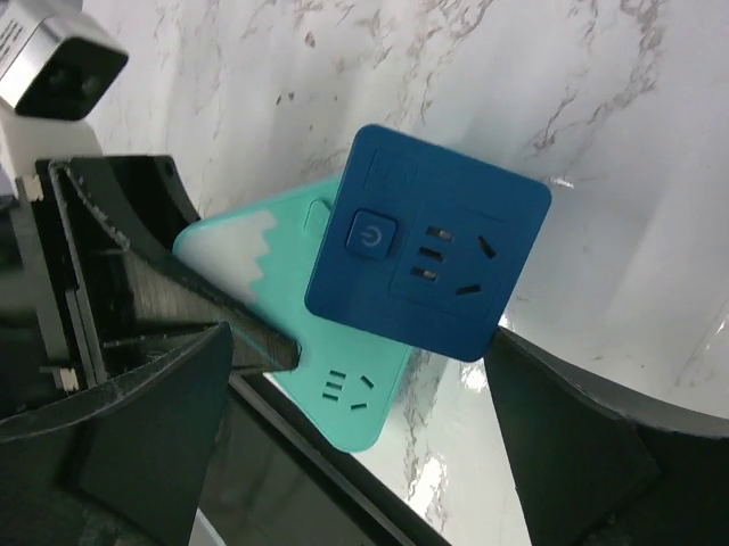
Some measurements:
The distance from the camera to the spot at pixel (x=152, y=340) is 18.4 centimetres.
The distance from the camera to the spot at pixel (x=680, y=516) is 6.0 centimetres.
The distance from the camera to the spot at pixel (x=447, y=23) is 20.9 centimetres.
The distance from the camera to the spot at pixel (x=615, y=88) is 16.8 centimetres.
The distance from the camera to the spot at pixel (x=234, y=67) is 30.9 centimetres.
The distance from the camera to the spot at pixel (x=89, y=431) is 7.3 centimetres.
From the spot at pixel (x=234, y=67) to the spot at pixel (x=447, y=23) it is 16.6 centimetres.
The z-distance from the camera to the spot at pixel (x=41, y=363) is 18.7 centimetres.
